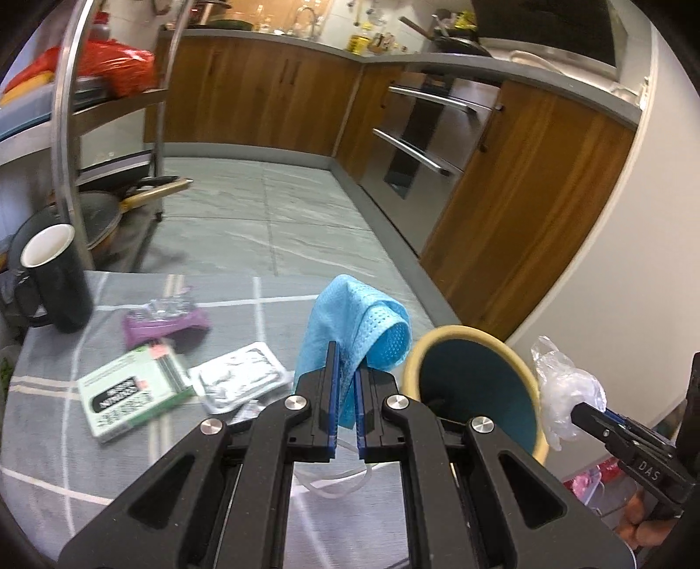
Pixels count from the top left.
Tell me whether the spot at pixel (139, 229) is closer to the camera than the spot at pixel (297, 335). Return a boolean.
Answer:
False
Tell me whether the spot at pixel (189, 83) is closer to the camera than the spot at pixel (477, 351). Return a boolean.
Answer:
False
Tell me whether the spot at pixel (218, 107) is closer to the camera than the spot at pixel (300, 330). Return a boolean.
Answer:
False
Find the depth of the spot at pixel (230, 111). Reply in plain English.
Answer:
From the viewpoint of this photo, the spot at pixel (230, 111) is 1229 mm away.
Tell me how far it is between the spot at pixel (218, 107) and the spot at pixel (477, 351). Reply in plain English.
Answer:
Measured in 3D, the distance from the spot at pixel (218, 107) to the spot at pixel (477, 351) is 1700 mm.
